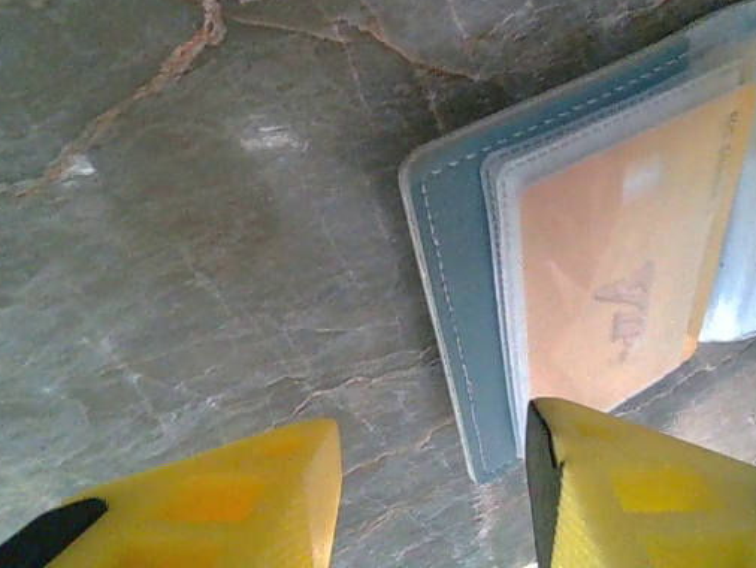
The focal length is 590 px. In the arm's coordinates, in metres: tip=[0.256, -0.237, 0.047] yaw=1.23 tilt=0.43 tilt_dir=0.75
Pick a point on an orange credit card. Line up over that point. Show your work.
Orange credit card: at (623, 253)
Where the gripper would land: (365, 283)
Gap right in the picture: about 0.052 m
Gap up in the picture: about 0.002 m
Picture right, in the arm's axes = (cos(yaw), sin(yaw)) = (cos(1.23), sin(1.23)) = (0.334, 0.942)
Picture up, in the arm's axes = (-sin(yaw), cos(yaw)) = (-0.942, 0.334)
Move = gap right * picture right + gap up * picture up = 0.052 * (0.334, 0.942) + 0.002 * (-0.942, 0.334) = (0.015, 0.050) m
Goal = tip + move = (0.256, -0.237) + (0.015, 0.050) = (0.271, -0.187) m
Distance to move = sqrt(0.015^2 + 0.050^2) = 0.052 m
Lined up already (within 0.02 m)? 0.052 >= 0.02, so no
